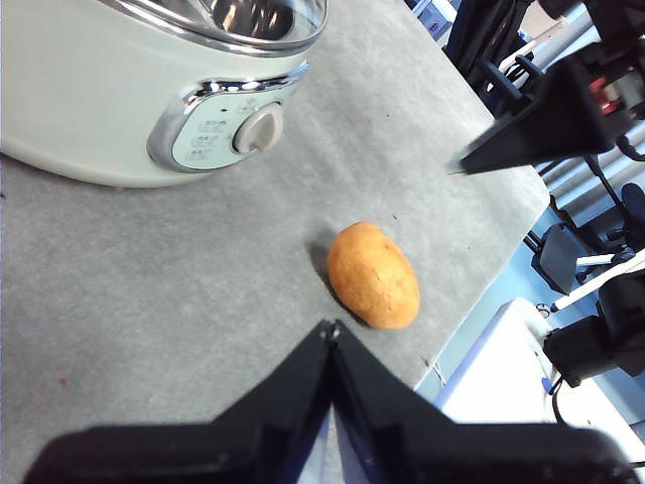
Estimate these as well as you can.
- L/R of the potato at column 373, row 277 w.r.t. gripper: Right
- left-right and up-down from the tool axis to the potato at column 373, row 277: Right by 0.033 m, down by 0.075 m
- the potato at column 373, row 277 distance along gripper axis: 0.201 m
